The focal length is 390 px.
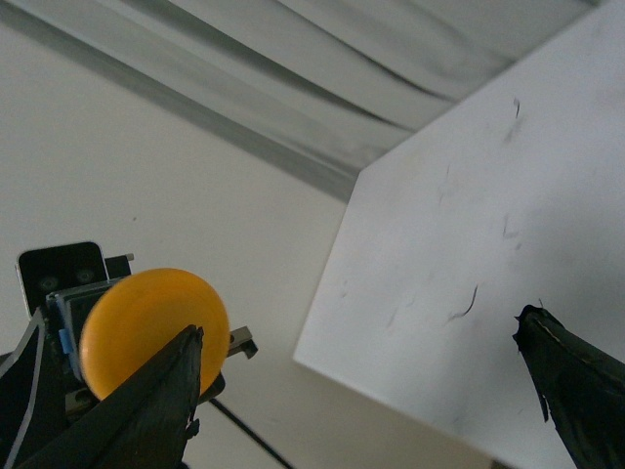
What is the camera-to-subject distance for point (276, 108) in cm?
74.4

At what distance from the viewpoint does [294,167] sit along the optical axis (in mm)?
896

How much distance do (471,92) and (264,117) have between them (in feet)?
1.29

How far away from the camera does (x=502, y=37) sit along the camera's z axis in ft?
1.59

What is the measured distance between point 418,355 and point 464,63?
1.325 ft

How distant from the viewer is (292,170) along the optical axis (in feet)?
2.93

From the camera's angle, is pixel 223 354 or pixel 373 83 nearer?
pixel 223 354

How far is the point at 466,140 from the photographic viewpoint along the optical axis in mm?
565

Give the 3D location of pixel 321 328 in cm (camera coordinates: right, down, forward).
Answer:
(1.8, 18.0, 78.2)

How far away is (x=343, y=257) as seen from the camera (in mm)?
833

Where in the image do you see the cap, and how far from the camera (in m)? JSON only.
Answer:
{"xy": [147, 327], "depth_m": 0.105}

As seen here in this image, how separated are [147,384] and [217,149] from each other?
2.656ft

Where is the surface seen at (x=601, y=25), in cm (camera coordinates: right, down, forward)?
(30.5, -22.6, 40.9)

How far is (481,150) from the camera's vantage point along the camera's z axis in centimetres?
51.8

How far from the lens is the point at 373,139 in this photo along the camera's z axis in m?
0.78

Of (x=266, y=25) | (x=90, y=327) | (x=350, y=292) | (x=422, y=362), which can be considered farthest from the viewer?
(x=350, y=292)

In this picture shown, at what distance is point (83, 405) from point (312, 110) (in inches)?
25.31
